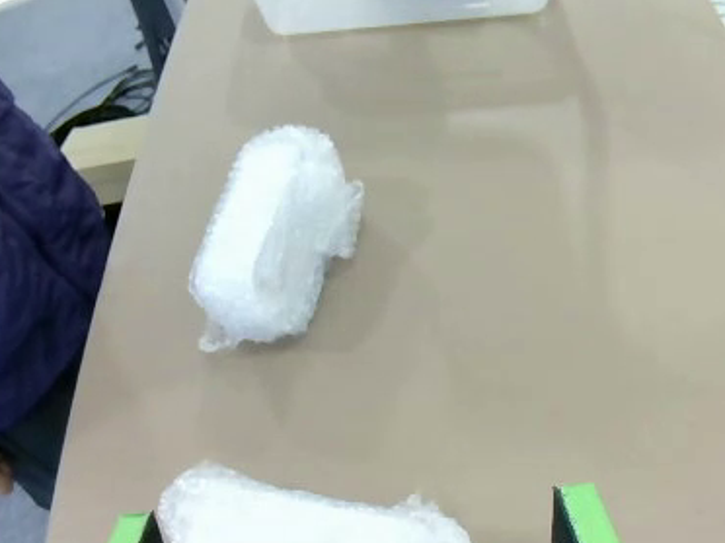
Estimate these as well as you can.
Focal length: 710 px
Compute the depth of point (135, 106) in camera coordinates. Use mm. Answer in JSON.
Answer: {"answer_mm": 2131}
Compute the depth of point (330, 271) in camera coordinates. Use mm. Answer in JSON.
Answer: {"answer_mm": 543}
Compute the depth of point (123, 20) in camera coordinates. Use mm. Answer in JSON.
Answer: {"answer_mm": 2437}
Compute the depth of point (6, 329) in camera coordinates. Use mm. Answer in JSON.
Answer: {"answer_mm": 592}
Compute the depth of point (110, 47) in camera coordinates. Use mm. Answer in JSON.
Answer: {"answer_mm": 2350}
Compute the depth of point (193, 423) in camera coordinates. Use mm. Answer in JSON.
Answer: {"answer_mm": 487}
